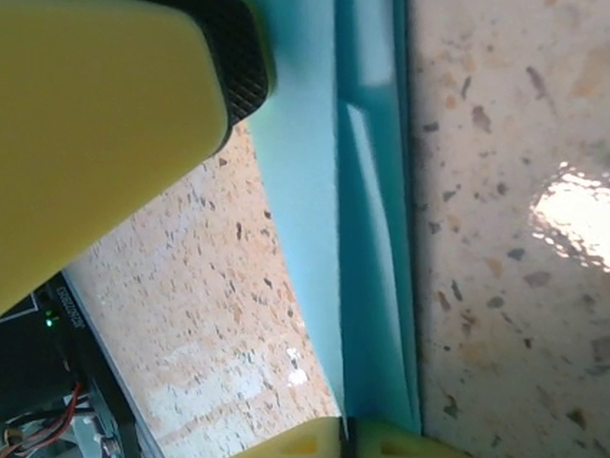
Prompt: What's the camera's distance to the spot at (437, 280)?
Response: Roughly 6.9 cm from the viewpoint.

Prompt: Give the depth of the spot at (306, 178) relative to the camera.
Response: It's about 8.2 cm away.

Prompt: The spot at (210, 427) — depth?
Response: The camera is 18.5 cm from the spot at (210, 427).

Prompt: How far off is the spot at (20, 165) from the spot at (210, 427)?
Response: Estimated: 15.0 cm.

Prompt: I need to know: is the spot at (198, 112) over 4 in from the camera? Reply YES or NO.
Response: NO

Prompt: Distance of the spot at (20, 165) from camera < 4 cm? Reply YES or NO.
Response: NO

